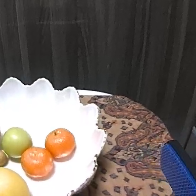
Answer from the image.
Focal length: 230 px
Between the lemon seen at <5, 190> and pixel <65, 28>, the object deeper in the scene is pixel <65, 28>.
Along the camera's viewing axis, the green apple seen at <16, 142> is 30.8 cm out.
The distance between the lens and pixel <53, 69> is 80.0 cm.
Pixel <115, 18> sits 72.9 cm from the camera.
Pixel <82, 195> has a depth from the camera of 29.2 cm.
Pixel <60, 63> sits 79.2 cm from the camera.
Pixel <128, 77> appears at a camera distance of 86.9 cm.
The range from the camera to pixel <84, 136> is 33.9 cm.
